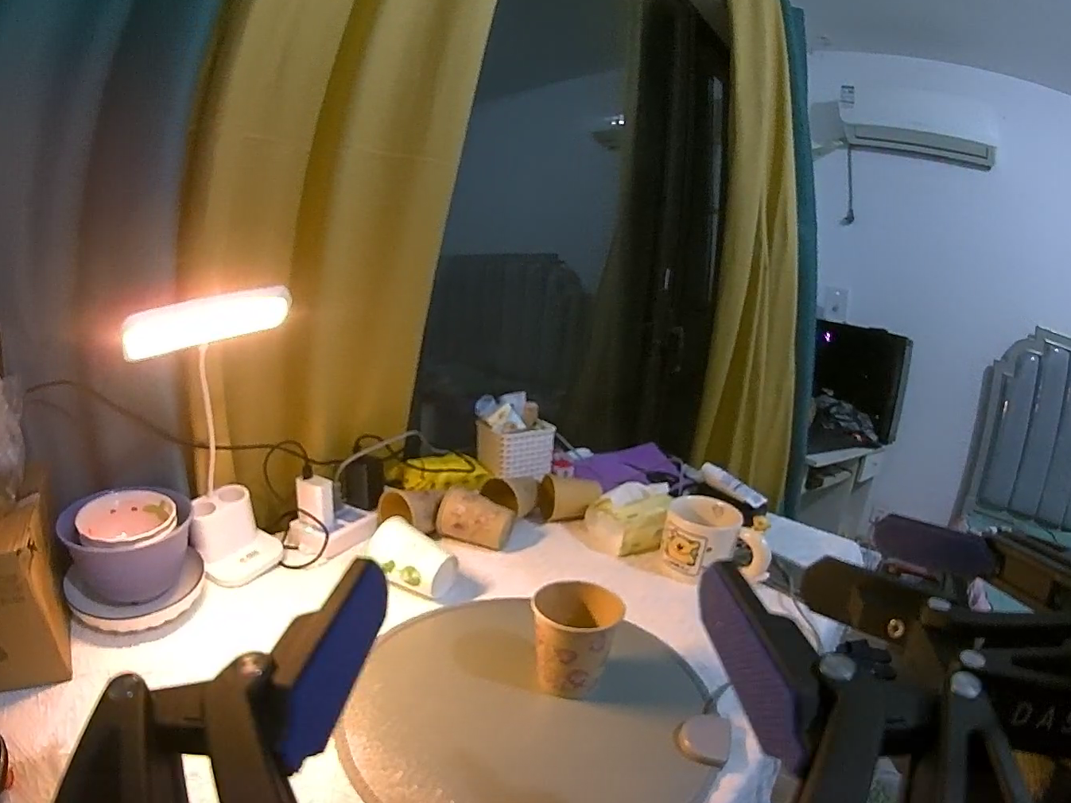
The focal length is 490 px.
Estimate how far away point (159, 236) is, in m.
0.337
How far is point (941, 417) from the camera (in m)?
1.636
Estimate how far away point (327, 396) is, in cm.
57.0
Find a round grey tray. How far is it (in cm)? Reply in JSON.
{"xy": [495, 775], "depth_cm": 28.0}
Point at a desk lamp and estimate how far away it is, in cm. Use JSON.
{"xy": [234, 549], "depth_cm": 47.7}
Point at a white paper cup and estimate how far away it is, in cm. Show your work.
Location: (412, 560)
Opposite edges: (374, 532), (449, 589)
Apparent size = √((449 − 374)² + (589 − 532)²) = 94 px
Actual size ≈ 10.0 cm
Distance = focal length × actual size / apparent size = 490 × 10.0 / 94 = 52.1 cm
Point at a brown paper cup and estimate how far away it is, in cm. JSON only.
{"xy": [575, 614], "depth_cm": 40.3}
